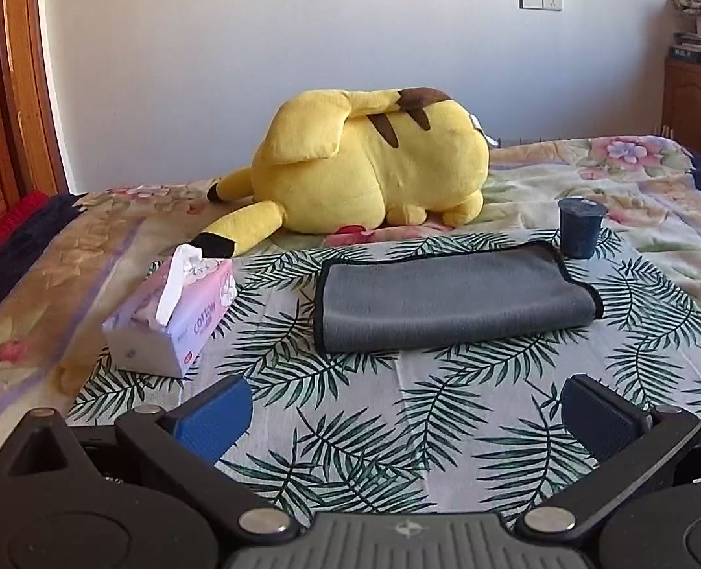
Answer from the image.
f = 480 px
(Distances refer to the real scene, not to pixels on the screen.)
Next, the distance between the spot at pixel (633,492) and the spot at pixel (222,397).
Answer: around 4 inches
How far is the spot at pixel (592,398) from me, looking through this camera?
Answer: around 4 inches
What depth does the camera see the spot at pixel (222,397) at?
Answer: around 5 inches
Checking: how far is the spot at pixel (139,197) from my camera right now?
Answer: around 37 inches
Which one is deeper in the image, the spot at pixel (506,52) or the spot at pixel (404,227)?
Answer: the spot at pixel (506,52)
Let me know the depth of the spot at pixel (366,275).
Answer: around 23 inches
